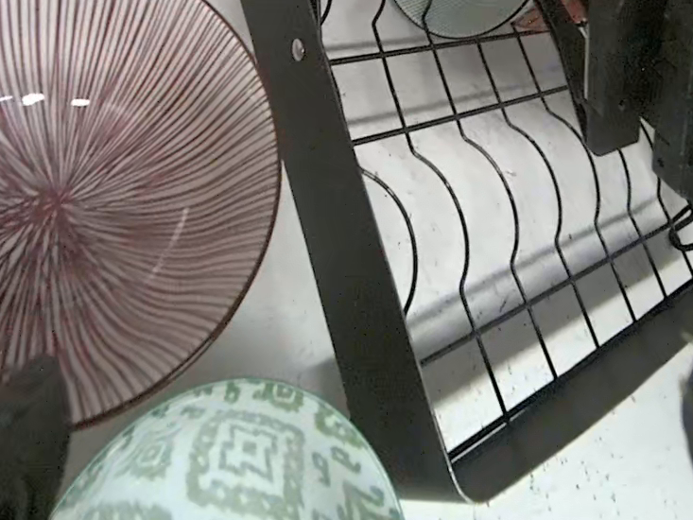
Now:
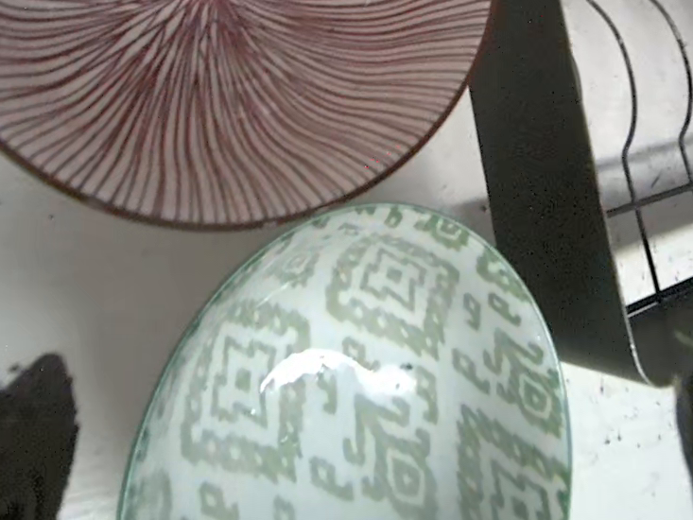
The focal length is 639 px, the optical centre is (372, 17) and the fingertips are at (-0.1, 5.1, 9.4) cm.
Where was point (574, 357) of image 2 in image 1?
[406, 493]
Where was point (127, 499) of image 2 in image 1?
out of view
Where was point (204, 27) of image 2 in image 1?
[46, 251]
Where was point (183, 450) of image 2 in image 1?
out of view
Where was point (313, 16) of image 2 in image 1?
[144, 224]
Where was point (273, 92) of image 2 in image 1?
[109, 298]
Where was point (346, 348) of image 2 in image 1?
out of view
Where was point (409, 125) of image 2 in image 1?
[212, 312]
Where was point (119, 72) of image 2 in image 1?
out of view
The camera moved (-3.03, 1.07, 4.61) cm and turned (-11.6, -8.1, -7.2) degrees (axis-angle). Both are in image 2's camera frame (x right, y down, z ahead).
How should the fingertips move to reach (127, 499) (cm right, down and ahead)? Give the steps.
In image 1: out of view, so can't triangulate
Depth by eye ≈ 12.8 cm
Right of the camera ≈ -4.9 cm
Down from the camera ≈ 9.1 cm
Offset = (right, down, depth) − fingertips = (-4.9, 9.1, 12.8) − (-0.1, 5.1, 9.4) = (-4.8, 4.0, 3.4) cm
Would closing now pinch that exact spot? no
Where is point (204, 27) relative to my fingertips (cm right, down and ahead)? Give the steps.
In image 1: (46, 251)
Lens distortion: small
Corrected for the turn = (46, 251) rotated by (11.6, 8.1, 7.2) degrees = (148, 71)
Disparity in x = 148 − 204 = -56 px
Pixels from centre = 148 − 372 = -224 px
Depth = (focal length × move right − pixels from centre × move ahead) / disparity = (639 × (-3.03) − (-224) × 4.61) / (-56) = (-1936.17 − (-1032.64)) / (-56) = -903.53 / (-56) = 16.1 cm
Right of the camera = (x − centre x) × depth / focal length = (204 − 372) × 16.1 / 639 = -4.2 cm
Down from the camera = (y − centre y) × depth / focal length = (27 − 17) × 16.1 / 639 = 0.3 cm
Offset = (right, down, depth) − fingertips = (-4.2, 0.3, 16.1) − (-0.1, 5.1, 9.4) = (-4.1, -4.8, 6.7) cm
Would closing now pinch that exact spot? no
